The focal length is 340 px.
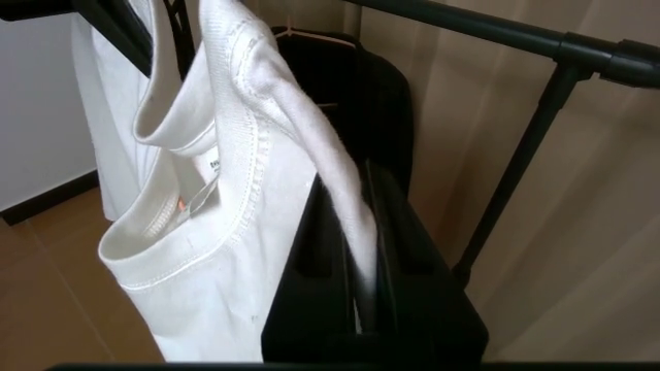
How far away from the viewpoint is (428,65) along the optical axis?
699 millimetres

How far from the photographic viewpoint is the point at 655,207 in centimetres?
55.4

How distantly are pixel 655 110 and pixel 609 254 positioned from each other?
301mm

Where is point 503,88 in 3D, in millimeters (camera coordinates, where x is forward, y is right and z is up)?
(619, 330, 187)

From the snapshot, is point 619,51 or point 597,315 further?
point 597,315

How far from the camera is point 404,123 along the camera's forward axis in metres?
0.779

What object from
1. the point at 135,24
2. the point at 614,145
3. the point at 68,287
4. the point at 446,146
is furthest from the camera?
the point at 68,287

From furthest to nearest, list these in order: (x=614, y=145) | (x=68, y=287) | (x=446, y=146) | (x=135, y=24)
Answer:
1. (x=68, y=287)
2. (x=446, y=146)
3. (x=614, y=145)
4. (x=135, y=24)

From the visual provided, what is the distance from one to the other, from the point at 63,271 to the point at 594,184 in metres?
1.850

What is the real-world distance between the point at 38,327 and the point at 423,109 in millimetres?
1579

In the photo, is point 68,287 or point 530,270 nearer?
point 530,270

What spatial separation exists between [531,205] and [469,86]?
289mm

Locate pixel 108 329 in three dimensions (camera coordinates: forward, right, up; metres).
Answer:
(1.245, -0.828, -0.535)

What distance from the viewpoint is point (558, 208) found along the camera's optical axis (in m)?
0.670

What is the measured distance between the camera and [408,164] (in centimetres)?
85.7

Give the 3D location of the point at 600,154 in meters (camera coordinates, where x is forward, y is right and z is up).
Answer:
(0.567, 0.472, 0.059)

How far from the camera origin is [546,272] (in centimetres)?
76.9

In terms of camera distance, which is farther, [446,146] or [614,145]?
[446,146]

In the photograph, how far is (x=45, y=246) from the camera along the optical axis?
1497 millimetres

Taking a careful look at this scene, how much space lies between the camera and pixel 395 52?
0.735 meters

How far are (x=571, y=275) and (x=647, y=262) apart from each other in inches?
5.61

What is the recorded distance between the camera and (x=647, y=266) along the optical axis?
61.2 centimetres

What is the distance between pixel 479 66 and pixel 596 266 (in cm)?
47.8
